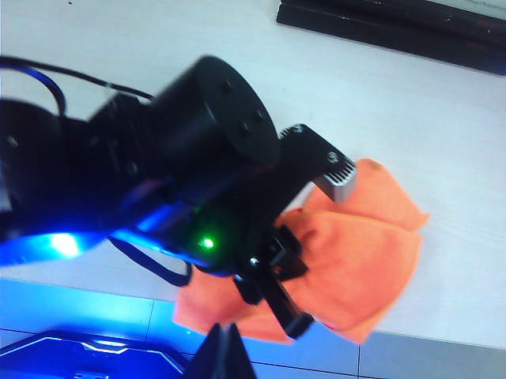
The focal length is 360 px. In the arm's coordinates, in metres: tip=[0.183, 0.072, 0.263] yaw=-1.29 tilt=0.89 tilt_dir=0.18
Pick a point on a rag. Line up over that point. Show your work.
Rag: pixel (359, 261)
Going straight down, the gripper lands at: (218, 316)
Error right in the image ≈ 0.118 m
Error up in the image ≈ 0.047 m
Image right, in the arm's axes = (cos(yaw), sin(yaw)) = (cos(-1.29), sin(-1.29)) = (0.277, -0.961)
Image up, in the arm's axes = (-sin(yaw), cos(yaw)) = (0.961, 0.277)
Move = error right × image right + error up × image up = 0.118 × (0.277, -0.961) + 0.047 × (0.961, 0.277) = (0.078, -0.100) m
Target = tip + move = (0.183, 0.072) + (0.078, -0.100) = (0.261, -0.028) m
Distance to move = √(0.078² + (-0.100)²) = 0.127 m
Lined up to begin with (within 0.02 m)? 0.127 ≥ 0.02, so no
